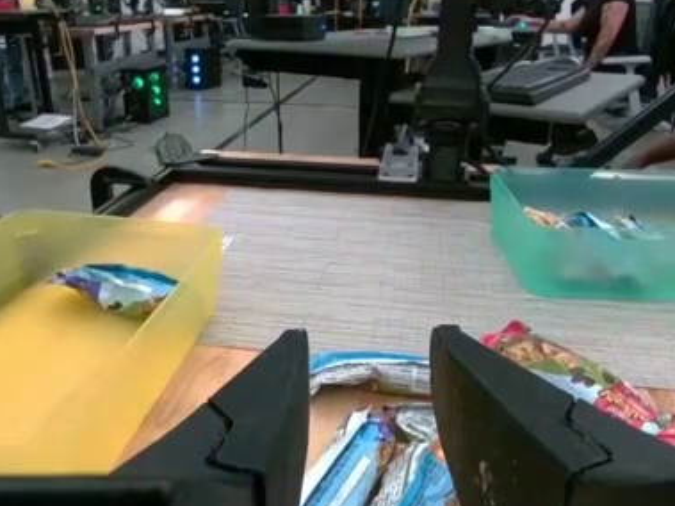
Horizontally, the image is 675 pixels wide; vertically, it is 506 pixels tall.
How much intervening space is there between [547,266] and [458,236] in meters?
0.142

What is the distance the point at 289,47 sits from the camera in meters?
1.178

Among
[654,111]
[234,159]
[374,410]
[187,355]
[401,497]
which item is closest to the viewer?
[401,497]

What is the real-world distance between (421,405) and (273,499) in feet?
0.991

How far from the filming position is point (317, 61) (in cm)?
116.0

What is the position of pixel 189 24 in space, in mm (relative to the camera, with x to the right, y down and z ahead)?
(-1485, -2291, 5658)

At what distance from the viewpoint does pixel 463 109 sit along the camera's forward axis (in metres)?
0.707

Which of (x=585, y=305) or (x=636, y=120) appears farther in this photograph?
(x=636, y=120)

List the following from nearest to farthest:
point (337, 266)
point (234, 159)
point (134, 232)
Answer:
1. point (134, 232)
2. point (337, 266)
3. point (234, 159)

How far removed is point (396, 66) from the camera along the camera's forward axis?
3.525 ft

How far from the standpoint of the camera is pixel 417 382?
0.365 meters

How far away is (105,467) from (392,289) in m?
0.283

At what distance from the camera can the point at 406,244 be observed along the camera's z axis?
0.601 metres

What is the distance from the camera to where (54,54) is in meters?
4.068

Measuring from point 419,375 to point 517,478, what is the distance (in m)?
0.298

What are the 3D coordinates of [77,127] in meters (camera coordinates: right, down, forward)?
(-1.850, -0.892, 3.990)

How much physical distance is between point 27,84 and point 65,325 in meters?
4.302

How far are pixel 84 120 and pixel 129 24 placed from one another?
3.264 feet

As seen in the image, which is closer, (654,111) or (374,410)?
(374,410)

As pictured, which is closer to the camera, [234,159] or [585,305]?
[585,305]

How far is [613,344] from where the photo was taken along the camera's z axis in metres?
0.442

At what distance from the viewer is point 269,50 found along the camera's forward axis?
1204mm

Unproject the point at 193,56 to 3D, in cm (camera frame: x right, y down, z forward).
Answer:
(-142.9, -194.2, 559.0)
